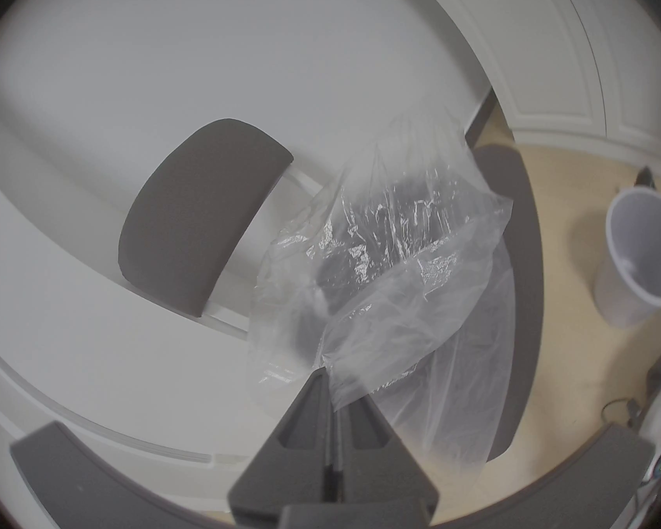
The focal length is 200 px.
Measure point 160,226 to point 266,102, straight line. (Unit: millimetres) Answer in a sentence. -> The distance is about 423 mm.
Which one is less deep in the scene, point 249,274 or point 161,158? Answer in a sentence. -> Point 161,158 is in front.
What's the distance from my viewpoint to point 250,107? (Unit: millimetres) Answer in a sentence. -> Point 250,107 sits about 427 mm away.
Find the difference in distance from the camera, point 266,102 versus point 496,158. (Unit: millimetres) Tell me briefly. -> About 231 mm.
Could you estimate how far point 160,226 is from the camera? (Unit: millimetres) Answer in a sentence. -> It's roughly 266 mm from the lens.
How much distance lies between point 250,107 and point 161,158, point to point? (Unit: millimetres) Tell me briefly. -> approx 267 mm
